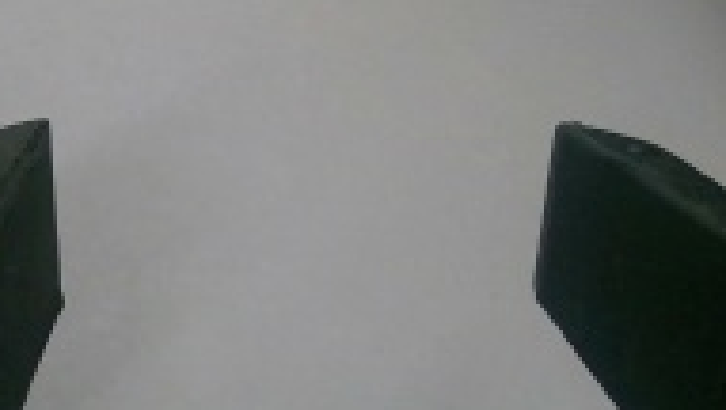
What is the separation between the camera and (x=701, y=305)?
0.274ft

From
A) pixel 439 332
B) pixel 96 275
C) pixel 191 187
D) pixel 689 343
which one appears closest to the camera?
pixel 689 343

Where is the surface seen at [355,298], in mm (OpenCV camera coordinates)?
(-3, 21, 191)

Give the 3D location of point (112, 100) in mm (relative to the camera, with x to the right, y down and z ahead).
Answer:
(-56, -23, 178)

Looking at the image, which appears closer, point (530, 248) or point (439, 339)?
point (439, 339)

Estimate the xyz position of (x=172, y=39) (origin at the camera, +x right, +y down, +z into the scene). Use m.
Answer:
(-0.046, -0.040, 0.195)

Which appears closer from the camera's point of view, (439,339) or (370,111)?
(439,339)

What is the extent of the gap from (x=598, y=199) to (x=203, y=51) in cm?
12.5

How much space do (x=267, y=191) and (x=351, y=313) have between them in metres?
0.033

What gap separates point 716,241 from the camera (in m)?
0.083

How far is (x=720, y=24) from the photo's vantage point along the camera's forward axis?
0.349 m

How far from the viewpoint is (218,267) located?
175 mm

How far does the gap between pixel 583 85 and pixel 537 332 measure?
0.319ft

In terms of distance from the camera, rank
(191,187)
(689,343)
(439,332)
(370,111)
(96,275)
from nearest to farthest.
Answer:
(689,343) < (96,275) < (191,187) < (439,332) < (370,111)

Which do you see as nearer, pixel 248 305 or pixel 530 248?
pixel 248 305

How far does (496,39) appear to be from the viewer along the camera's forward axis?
26.6 cm

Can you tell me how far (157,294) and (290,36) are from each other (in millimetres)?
86

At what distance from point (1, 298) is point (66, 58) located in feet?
0.360

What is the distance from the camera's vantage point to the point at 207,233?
0.580 ft

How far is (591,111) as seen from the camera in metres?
0.274

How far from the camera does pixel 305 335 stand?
7.06 inches

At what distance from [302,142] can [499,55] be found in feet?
0.286

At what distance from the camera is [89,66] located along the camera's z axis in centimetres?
17.9
